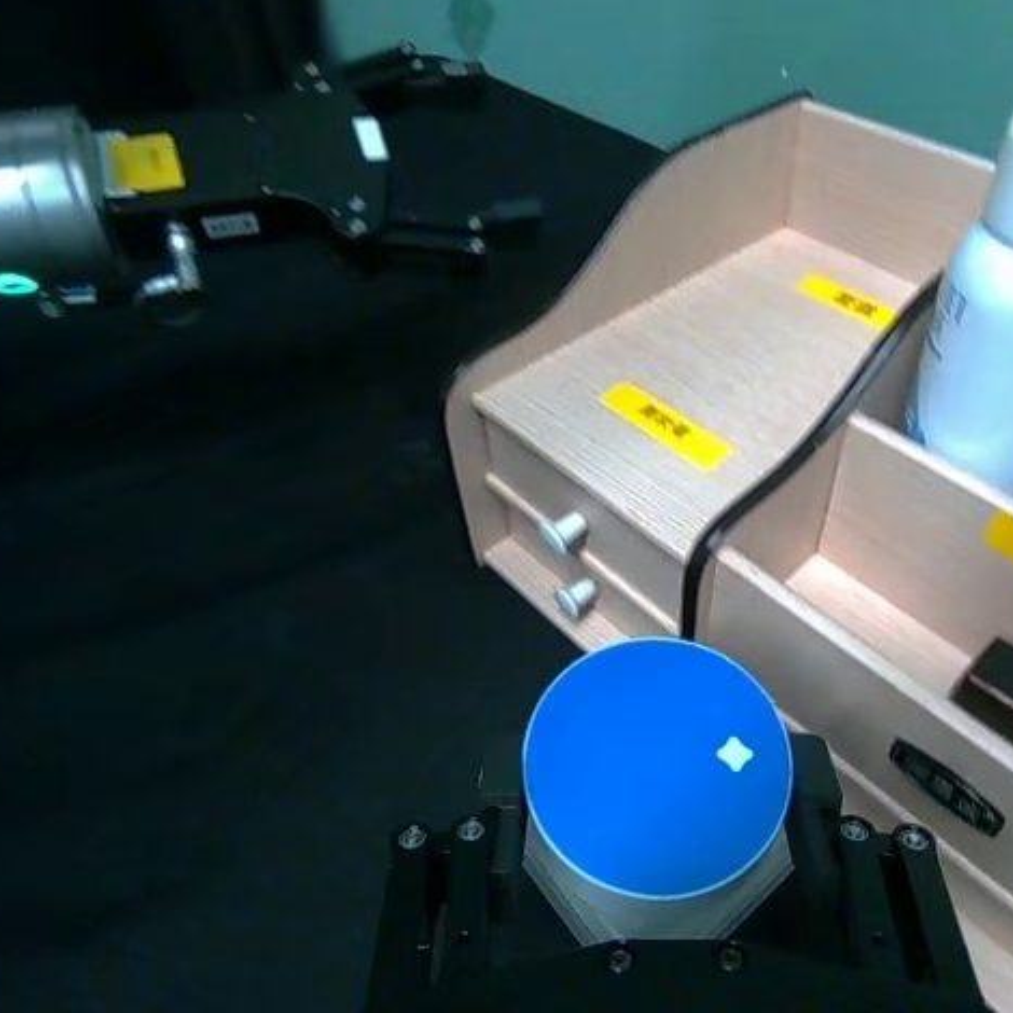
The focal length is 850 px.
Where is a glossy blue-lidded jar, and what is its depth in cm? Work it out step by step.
Location: (658, 772)
Opposite edges: (525, 794), (792, 787)
Size in the image = sqrt((792 - 525)**2 + (794 - 787)**2) = 267 px
True size ~ 4.6 cm
Depth = focal length * true size / size in the image = 850 * 4.6 / 267 = 14.6 cm
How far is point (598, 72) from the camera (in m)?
0.642
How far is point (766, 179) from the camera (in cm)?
34.4
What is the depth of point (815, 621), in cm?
21.6
